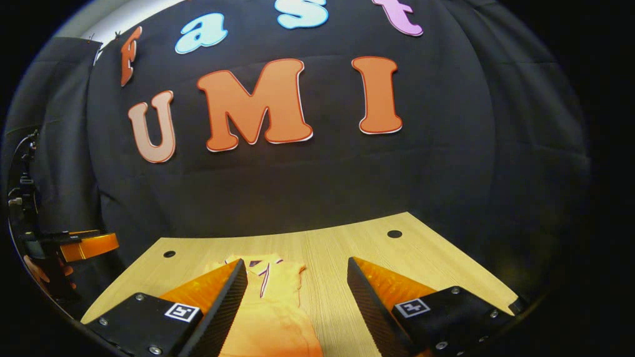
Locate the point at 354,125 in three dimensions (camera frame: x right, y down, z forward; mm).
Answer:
(119, -188, 609)

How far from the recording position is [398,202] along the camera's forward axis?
74.0 cm

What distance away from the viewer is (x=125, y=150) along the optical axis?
0.512 meters

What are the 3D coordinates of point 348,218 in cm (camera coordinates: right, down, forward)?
(11.9, 16.9, 73.6)

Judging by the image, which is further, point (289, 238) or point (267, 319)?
point (289, 238)

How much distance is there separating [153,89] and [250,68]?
39.9 cm

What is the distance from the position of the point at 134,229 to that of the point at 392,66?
1.229 meters

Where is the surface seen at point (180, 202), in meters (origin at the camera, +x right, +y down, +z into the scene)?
(-0.524, 0.110, 0.637)

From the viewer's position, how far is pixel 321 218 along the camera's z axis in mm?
721

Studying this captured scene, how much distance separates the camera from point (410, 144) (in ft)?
2.140

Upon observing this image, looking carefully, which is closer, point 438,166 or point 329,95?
point 329,95

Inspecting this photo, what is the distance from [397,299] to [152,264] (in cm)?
76.3

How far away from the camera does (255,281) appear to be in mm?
440

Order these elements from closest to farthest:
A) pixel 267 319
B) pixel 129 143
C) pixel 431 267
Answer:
pixel 267 319, pixel 431 267, pixel 129 143

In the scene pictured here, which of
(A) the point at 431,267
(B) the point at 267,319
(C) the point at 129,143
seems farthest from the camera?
(C) the point at 129,143

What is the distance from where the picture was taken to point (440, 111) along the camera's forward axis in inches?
24.17

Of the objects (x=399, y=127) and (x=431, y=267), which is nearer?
(x=431, y=267)

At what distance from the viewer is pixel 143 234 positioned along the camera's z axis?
0.587 meters

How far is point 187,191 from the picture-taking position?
24.70 inches

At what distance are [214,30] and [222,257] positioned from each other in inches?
35.57

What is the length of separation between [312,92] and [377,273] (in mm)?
576

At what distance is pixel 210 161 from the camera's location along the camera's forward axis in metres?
0.602

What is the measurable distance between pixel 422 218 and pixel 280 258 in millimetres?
625
